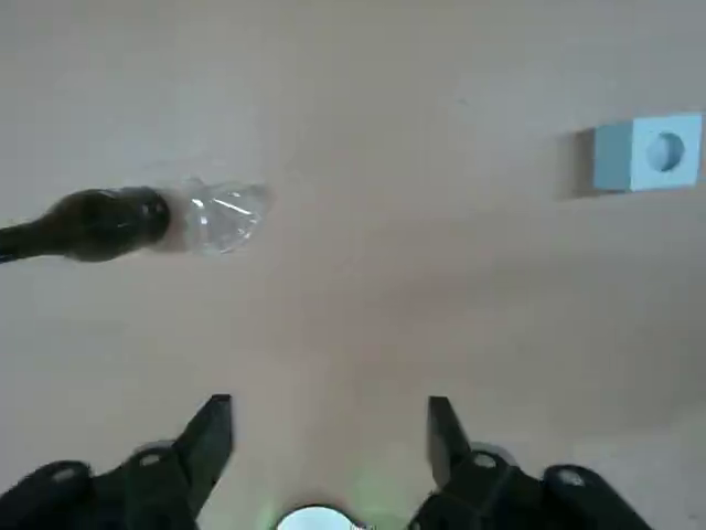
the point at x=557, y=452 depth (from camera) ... 72 centimeters.
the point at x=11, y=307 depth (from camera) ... 64 centimeters.
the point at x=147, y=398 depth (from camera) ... 68 centimeters.
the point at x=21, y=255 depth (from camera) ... 39 centimeters.
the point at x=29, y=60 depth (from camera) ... 57 centimeters.
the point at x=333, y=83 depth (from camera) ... 59 centimeters.
